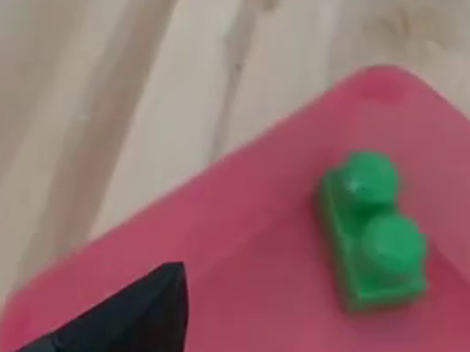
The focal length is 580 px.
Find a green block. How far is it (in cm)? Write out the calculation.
Pixel: (376, 237)
Endpoints: (351, 153), (394, 305)
Size in the image = √((394 - 351)² + (305 - 153)²) = 158 px
Real size ≈ 6.6 cm
Distance = focal length · real size / size in the image = 580 · 6.6 / 158 = 24.2 cm
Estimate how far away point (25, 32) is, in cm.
30.8
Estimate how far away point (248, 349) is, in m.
0.235
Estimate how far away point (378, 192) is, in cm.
23.8
